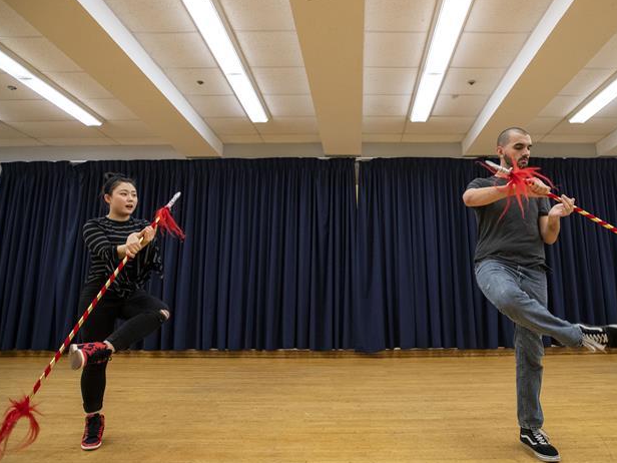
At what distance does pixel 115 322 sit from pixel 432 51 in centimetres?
340

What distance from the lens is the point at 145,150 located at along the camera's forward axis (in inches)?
256

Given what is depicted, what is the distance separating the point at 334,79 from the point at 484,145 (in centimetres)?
275

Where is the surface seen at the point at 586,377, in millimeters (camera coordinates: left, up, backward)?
(-2641, -1384, -3507)

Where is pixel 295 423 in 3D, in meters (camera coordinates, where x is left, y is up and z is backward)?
(0.06, -1.15, -2.42)

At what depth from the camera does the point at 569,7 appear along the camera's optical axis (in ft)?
8.93

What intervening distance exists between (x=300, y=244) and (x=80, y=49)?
3284 mm

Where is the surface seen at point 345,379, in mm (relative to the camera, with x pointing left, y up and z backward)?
(-370, -1413, -3815)

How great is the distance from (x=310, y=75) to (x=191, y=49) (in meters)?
1.16

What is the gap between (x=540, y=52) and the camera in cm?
326

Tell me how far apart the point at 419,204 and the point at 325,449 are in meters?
4.31

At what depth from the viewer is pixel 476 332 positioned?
5.27m

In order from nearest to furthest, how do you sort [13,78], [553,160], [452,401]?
[452,401] → [13,78] → [553,160]

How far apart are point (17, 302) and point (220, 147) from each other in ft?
11.5

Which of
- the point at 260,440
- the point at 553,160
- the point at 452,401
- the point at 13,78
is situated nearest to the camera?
the point at 260,440

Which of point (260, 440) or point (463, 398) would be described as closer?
point (260, 440)

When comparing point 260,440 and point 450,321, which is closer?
point 260,440

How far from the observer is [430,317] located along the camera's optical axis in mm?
5355

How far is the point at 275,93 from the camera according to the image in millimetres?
4747

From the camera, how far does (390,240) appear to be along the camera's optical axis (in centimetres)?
569

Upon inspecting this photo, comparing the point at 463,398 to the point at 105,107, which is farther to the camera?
the point at 105,107

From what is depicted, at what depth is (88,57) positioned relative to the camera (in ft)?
12.3

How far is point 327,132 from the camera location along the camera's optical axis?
5144 millimetres
